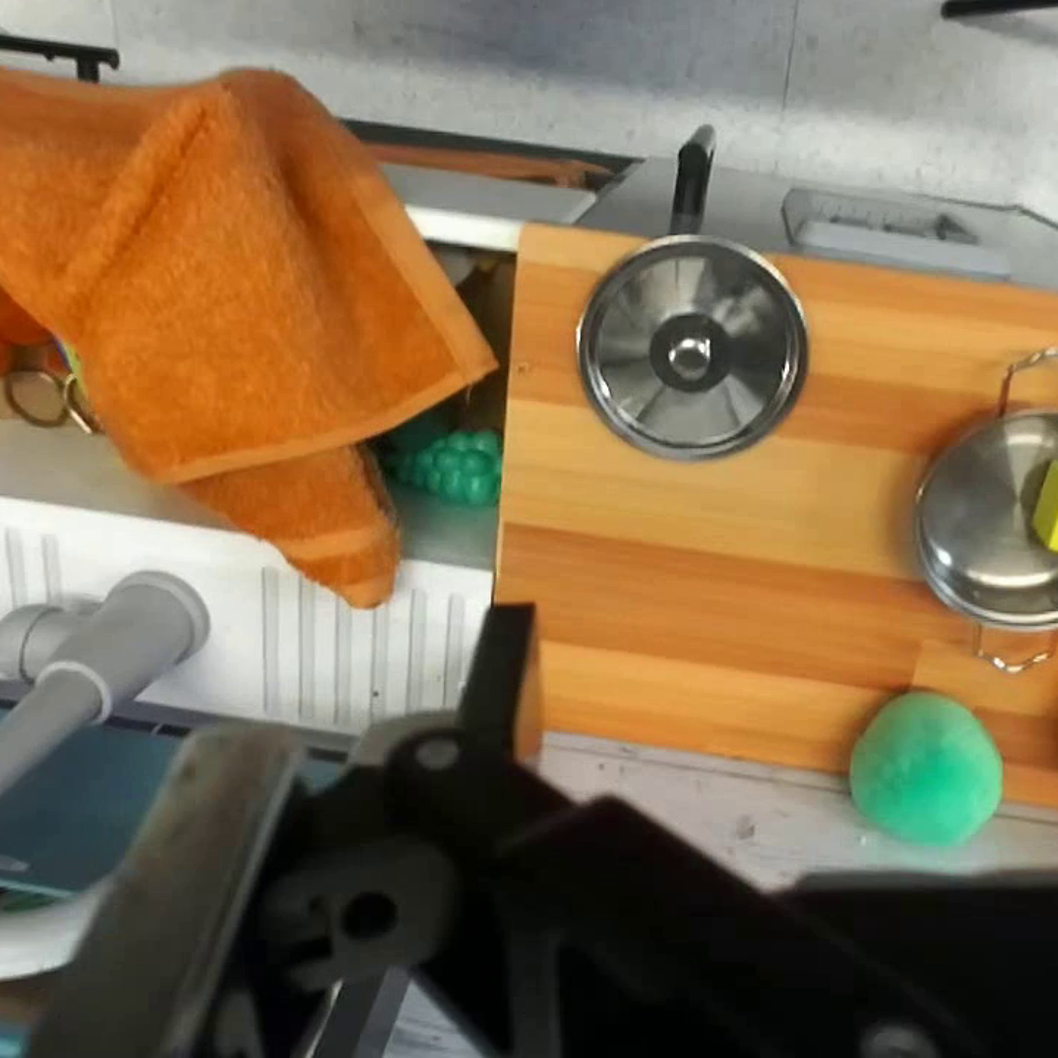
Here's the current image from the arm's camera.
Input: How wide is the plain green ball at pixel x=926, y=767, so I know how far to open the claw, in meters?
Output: Around 0.077 m across.
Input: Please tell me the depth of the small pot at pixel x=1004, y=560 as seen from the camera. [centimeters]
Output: Roughly 51.7 cm.
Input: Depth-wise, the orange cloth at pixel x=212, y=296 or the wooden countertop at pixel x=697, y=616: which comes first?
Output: The orange cloth is in front.
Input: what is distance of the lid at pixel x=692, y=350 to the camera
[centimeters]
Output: Approximately 49.1 cm.
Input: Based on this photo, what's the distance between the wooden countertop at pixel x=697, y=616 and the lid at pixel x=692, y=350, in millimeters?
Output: Looks like 144 mm.
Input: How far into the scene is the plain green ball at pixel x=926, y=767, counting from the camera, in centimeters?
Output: It's 53.2 cm away.
